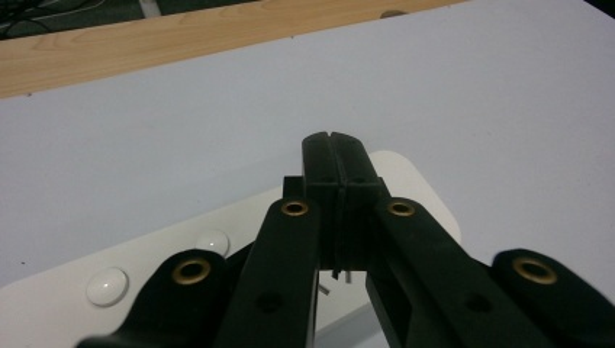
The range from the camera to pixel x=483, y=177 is 22.1 cm.
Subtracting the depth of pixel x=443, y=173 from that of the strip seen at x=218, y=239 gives -8.1 cm.
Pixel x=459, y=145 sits 23.5 cm from the camera.
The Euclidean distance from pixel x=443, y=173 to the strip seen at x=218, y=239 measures 15.9 cm.
